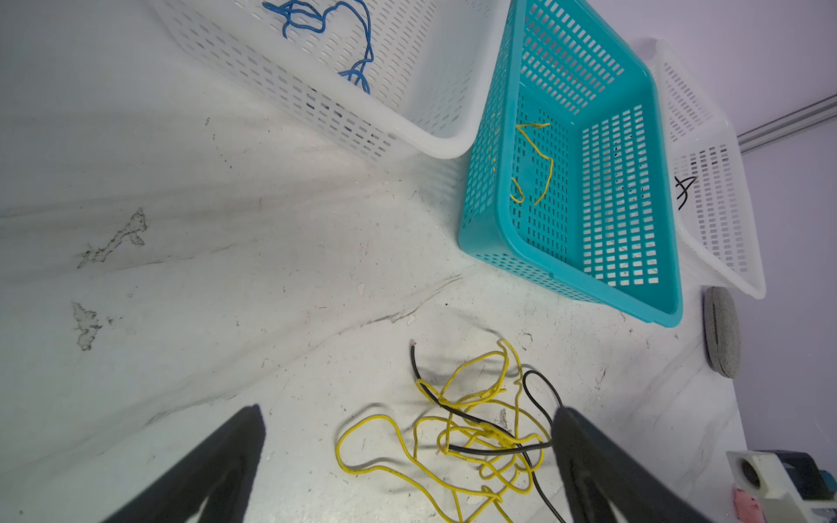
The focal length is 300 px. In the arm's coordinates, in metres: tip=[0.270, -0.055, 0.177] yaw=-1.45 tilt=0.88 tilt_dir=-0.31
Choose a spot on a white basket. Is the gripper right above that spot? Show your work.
White basket: at (434, 39)
Where the gripper would land: (316, 387)
Error right in the image ≈ 0.102 m
Error up in the image ≈ 0.366 m
Image right, in the arm's axes = (cos(yaw), sin(yaw)) = (cos(-1.45), sin(-1.45)) = (0.121, -0.993)
Image up, in the arm's axes = (-sin(yaw), cos(yaw)) = (0.993, 0.121)
Move = error right · image right + error up · image up = 0.102 · (0.121, -0.993) + 0.366 · (0.993, 0.121) = (0.376, -0.057) m
New position = tip + move = (0.270, -0.055) + (0.376, -0.057) = (0.646, -0.112) m
Length of the move = √(0.376² + (-0.057)²) = 0.380 m
Lined up (within 0.02 m)? 0.380 ≥ 0.02, so no
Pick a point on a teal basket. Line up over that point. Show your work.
Teal basket: at (591, 244)
Where the gripper would land: (316, 387)
Error right in the image ≈ 0.343 m
Error up in the image ≈ 0.155 m
Image right, in the arm's axes = (cos(yaw), sin(yaw)) = (cos(-1.45), sin(-1.45)) = (0.121, -0.993)
Image up, in the arm's axes = (-sin(yaw), cos(yaw)) = (0.993, 0.121)
Move = error right · image right + error up · image up = 0.343 · (0.121, -0.993) + 0.155 · (0.993, 0.121) = (0.195, -0.322) m
New position = tip + move = (0.270, -0.055) + (0.195, -0.322) = (0.465, -0.377) m
Length of the move = √(0.195² + (-0.322)²) = 0.376 m
Lined up already (within 0.02 m)? 0.376 ≥ 0.02, so no
